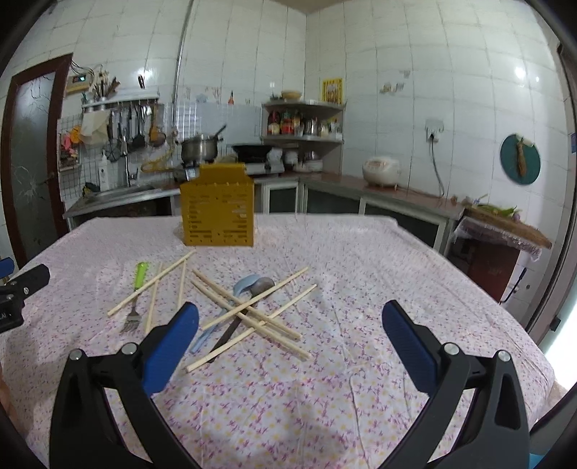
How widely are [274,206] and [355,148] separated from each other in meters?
0.916

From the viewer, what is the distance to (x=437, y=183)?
1310mm

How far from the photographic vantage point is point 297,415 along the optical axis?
0.143m

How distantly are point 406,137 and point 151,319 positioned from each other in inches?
70.89

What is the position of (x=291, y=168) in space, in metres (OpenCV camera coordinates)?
(0.026, -0.630, 1.976)

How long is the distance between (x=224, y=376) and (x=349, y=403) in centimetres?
12.0

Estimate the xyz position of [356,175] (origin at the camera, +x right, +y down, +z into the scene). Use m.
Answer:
(0.592, -0.533, 1.830)

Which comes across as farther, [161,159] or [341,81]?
[341,81]

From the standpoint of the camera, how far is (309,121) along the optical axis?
1.729 meters

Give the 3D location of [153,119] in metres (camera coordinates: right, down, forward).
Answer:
(-0.940, -0.817, 1.172)

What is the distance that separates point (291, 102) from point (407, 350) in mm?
1963

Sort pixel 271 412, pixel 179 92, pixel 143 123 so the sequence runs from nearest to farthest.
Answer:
1. pixel 271 412
2. pixel 143 123
3. pixel 179 92

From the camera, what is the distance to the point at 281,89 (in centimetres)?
182.6

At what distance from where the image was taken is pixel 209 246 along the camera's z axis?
0.444m

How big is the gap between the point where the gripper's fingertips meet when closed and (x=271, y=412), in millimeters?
115

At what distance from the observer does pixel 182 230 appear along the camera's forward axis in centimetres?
50.4

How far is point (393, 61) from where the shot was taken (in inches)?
48.09

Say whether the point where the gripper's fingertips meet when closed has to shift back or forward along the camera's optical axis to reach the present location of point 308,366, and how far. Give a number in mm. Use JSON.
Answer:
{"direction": "forward", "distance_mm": 67}

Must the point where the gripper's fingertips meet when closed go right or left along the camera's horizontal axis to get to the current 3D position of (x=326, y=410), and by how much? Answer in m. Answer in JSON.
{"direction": "right", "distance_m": 0.032}

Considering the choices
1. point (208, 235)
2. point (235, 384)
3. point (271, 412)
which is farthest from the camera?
point (208, 235)

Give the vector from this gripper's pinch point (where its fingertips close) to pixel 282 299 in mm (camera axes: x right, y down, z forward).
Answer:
(-10, 51, 171)

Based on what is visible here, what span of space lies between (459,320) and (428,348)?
277mm

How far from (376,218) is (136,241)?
0.683 meters

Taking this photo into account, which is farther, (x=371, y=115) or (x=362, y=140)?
(x=362, y=140)

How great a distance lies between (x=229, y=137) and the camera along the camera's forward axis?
66.29 inches

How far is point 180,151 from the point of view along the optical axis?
144.2 cm

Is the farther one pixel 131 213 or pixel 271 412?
pixel 131 213
